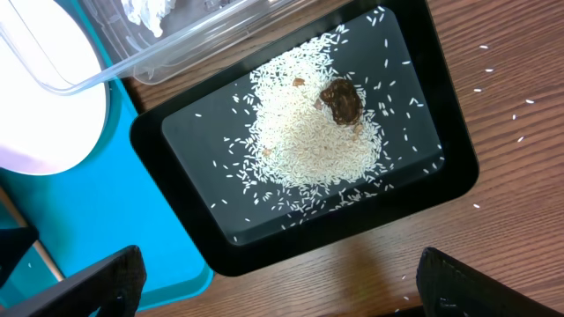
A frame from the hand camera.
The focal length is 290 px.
**Can you confirm the jaws are lined up with the brown scrap to within 0.9 inches?**
nope

**For alignment with the black tray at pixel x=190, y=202, is a rightward move of the end effector required?**
nope

**What's the approach distance from the fingertips to the brown scrap (inches)? No need to be exact. Reply in plain English.**
Something like 7 inches.

**I'd like the distance from the camera to the black tray. Give it in inches. No need to be exact. Reply in plain English.**
It's roughly 12 inches from the lens.

